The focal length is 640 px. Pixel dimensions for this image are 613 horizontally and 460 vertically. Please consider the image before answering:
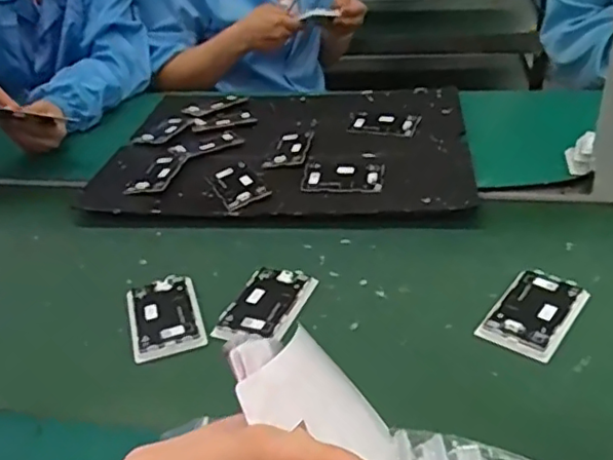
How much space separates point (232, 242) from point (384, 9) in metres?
1.104

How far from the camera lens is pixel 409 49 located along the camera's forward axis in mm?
1664

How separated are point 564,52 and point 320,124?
0.403m

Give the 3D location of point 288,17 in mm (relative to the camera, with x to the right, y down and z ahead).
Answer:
(-28, -321, 965)

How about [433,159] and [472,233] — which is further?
[433,159]

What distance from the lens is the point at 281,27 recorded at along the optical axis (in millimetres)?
967

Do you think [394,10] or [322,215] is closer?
[322,215]

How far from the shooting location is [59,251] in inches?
27.66

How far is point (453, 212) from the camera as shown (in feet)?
2.221

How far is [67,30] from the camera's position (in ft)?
3.232

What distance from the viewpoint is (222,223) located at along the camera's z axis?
0.713 metres

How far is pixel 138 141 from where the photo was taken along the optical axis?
2.785 ft

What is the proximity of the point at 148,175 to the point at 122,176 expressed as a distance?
0.032 m

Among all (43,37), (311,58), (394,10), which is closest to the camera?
(43,37)

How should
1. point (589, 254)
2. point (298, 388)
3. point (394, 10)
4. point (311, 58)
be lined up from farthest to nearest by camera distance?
point (394, 10) → point (311, 58) → point (589, 254) → point (298, 388)

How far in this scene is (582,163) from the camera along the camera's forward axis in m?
0.711

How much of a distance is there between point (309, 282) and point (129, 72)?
569 millimetres

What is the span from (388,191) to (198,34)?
19.24 inches

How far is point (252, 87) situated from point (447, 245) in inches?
23.48

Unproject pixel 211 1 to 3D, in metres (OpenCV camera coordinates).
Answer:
(-0.151, -0.360, 1.004)

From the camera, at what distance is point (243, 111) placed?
908mm

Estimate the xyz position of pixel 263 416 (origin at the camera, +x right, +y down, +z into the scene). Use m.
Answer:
(-0.013, 0.057, 0.195)

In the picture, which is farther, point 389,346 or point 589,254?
point 589,254
